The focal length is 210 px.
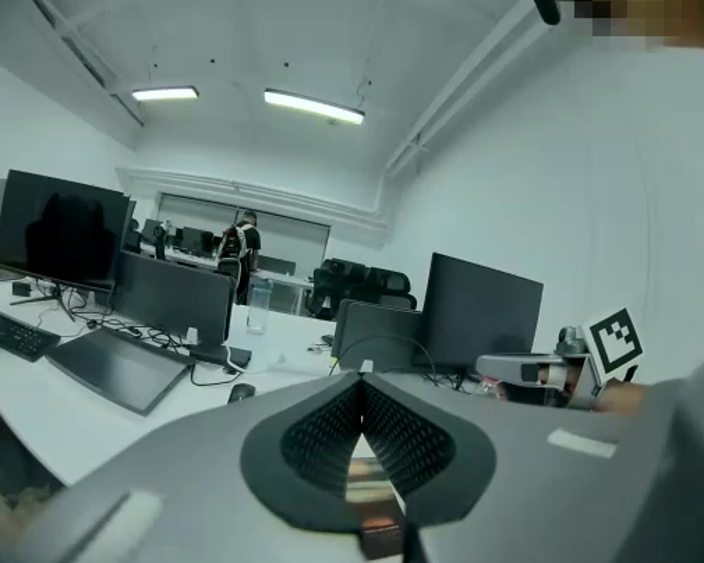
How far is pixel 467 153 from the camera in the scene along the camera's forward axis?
69.84 inches

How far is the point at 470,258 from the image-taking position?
1.608m

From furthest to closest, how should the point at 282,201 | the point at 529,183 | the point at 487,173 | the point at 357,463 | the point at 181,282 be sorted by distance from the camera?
1. the point at 282,201
2. the point at 487,173
3. the point at 529,183
4. the point at 181,282
5. the point at 357,463

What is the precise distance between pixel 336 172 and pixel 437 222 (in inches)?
82.38

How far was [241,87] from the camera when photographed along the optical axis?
215.0 centimetres

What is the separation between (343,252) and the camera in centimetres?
376.4

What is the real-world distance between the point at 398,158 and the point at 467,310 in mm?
3032

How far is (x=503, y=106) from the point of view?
4.082 feet

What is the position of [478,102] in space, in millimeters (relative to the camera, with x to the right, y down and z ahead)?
(1348, -1896, 1579)

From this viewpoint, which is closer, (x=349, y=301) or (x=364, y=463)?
(x=364, y=463)

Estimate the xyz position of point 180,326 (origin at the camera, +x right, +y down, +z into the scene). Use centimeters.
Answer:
(-58.9, 16.3, 60.9)

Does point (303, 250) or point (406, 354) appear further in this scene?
point (303, 250)

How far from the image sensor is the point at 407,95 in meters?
2.042

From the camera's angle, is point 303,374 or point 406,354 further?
point 406,354

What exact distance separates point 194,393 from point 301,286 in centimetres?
265.3

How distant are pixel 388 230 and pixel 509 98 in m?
2.716

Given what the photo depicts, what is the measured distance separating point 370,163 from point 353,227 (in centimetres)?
121.1

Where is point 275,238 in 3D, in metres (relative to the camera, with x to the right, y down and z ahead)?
(-1.416, -0.774, 3.707)

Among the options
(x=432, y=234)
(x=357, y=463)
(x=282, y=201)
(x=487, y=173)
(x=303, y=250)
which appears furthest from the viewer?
(x=303, y=250)

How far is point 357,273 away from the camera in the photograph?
2.267m

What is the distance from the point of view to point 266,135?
3.097 meters

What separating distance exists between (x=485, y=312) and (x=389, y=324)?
34.5 cm

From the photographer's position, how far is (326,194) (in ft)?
11.141
